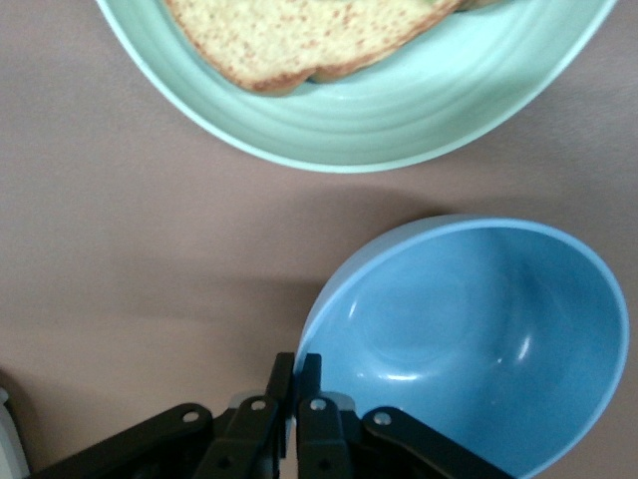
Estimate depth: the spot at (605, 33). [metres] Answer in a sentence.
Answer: It's about 0.158 m away.
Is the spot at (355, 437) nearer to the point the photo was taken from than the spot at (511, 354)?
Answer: Yes.
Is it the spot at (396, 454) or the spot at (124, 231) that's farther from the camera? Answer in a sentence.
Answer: The spot at (124, 231) is farther.
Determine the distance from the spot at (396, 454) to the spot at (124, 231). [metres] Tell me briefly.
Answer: Around 0.172 m, point to point.
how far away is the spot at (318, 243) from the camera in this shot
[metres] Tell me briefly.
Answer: Looks like 0.198 m.
